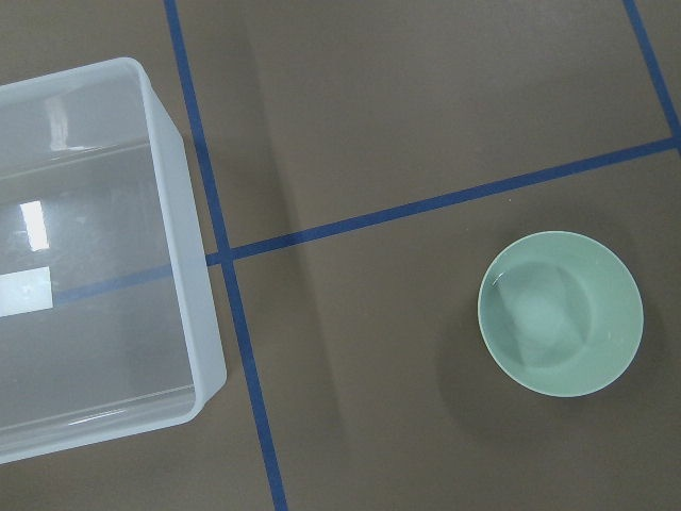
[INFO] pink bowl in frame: 0.
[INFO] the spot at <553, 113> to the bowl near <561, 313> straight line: 0.170 meters.
